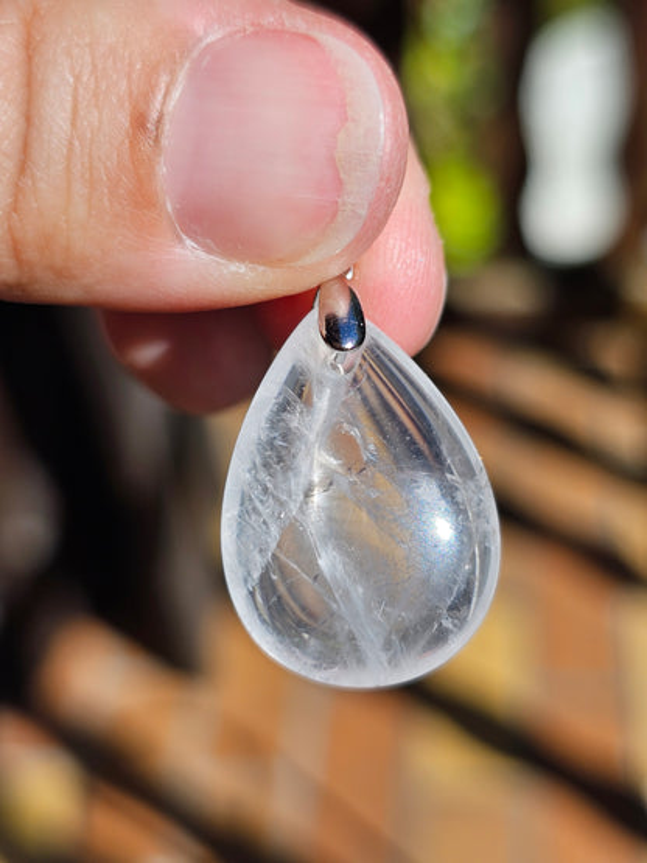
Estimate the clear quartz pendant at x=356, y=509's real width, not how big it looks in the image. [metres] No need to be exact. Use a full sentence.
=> Side to side, the width of the clear quartz pendant at x=356, y=509 is about 0.02 m.
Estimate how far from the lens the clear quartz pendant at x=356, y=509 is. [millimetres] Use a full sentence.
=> Relative to the camera, the clear quartz pendant at x=356, y=509 sits at a depth of 115 mm.
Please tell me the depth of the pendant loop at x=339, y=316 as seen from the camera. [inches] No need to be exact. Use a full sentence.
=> The camera sees the pendant loop at x=339, y=316 at a depth of 5 in.
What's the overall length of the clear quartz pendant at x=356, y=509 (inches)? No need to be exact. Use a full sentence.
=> Taking its longest dimension, the clear quartz pendant at x=356, y=509 measures about 1 in.
